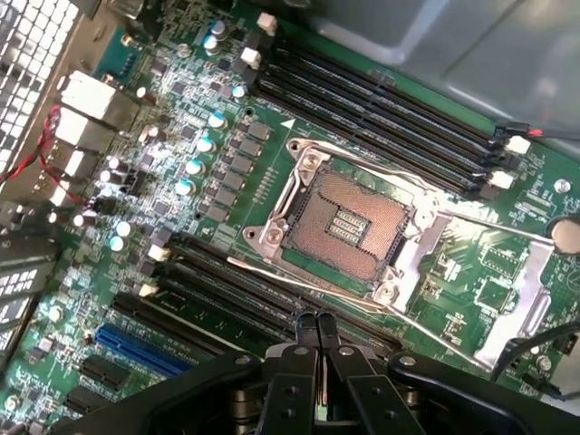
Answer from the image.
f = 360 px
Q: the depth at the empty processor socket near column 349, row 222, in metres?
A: approximately 0.203 m
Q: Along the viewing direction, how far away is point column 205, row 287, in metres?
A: approximately 0.201 m
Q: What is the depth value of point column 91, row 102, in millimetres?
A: approximately 176 mm
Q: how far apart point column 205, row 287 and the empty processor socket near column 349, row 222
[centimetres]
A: approximately 8.9 cm
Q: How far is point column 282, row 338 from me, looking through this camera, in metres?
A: approximately 0.203 m
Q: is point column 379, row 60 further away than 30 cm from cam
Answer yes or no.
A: no
